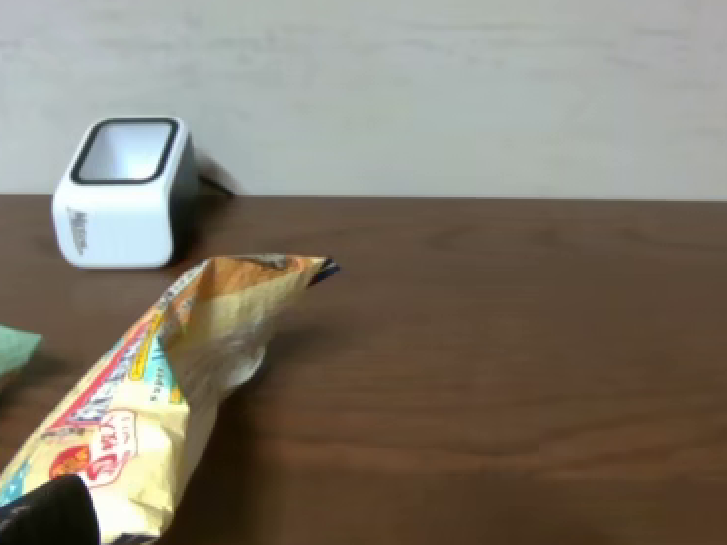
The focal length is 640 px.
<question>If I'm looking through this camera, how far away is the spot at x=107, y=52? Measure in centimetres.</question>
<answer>Depth: 56.7 centimetres.</answer>
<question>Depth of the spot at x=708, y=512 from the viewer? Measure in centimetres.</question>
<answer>Its depth is about 28.6 centimetres.</answer>
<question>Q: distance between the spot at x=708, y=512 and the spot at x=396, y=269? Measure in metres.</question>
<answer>I get 0.281 metres.</answer>
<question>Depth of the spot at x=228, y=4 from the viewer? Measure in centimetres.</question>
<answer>It's about 53.8 centimetres away.</answer>
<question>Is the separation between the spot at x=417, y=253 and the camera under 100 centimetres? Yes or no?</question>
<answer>yes</answer>
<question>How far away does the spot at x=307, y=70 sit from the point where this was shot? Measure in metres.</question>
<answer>I'd estimate 0.559 metres.</answer>
